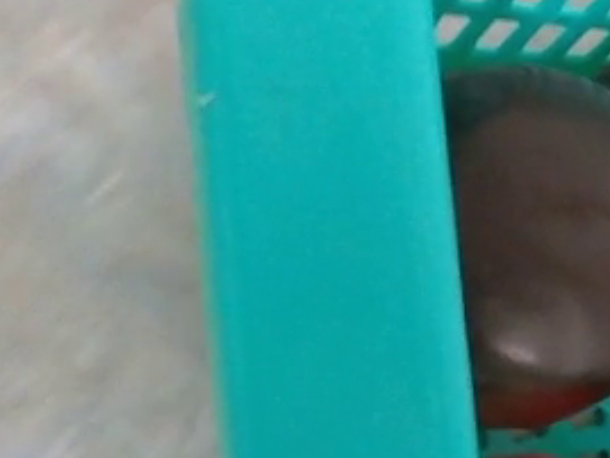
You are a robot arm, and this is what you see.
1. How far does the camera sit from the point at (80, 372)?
around 152 millimetres
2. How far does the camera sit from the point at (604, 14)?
around 155 millimetres
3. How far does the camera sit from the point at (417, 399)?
around 62 millimetres
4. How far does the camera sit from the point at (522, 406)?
around 117 millimetres
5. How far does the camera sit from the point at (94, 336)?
around 154 millimetres
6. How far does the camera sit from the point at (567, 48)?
around 162 millimetres
